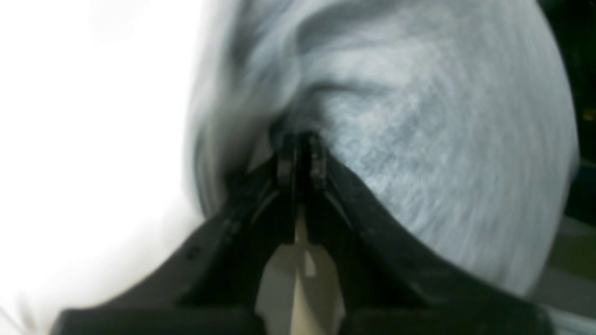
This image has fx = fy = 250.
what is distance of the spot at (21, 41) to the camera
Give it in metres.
The spot at (21, 41) lies at roughly 0.073 m from the camera.
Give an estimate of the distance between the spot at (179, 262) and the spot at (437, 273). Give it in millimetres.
The vector from the spot at (179, 262) to the spot at (437, 273) has a length of 57 mm.
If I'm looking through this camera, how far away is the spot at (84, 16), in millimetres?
The range from the camera to the spot at (84, 16) is 80 mm.
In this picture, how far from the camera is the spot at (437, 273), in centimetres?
The depth of the spot at (437, 273) is 5.3 cm.
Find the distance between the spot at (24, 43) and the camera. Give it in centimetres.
The spot at (24, 43) sits 7.3 cm from the camera.
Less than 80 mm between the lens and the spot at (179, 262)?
Yep.
